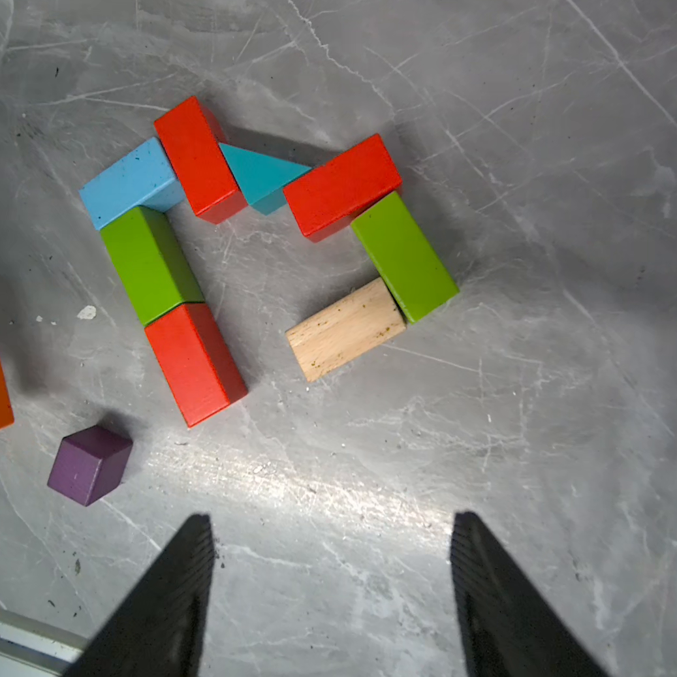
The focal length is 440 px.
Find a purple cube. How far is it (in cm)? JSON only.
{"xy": [93, 454], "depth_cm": 25.5}
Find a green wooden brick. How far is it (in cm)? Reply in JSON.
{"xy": [401, 253], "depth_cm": 22.8}
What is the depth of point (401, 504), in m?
0.25
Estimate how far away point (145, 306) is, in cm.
25.3
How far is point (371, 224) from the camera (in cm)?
23.2
